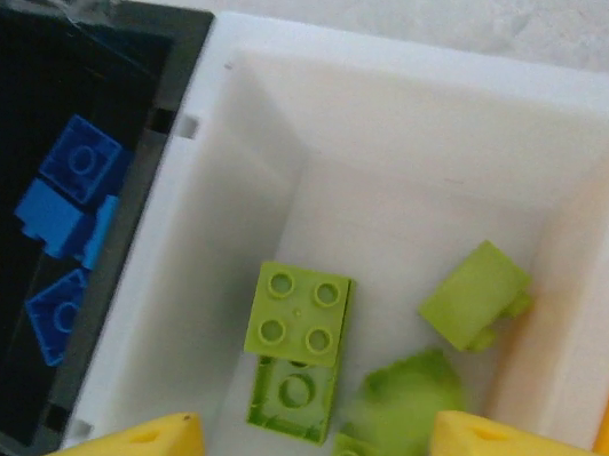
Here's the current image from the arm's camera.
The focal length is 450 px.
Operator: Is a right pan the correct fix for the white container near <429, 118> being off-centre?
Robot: yes
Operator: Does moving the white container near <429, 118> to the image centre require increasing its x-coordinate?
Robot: no
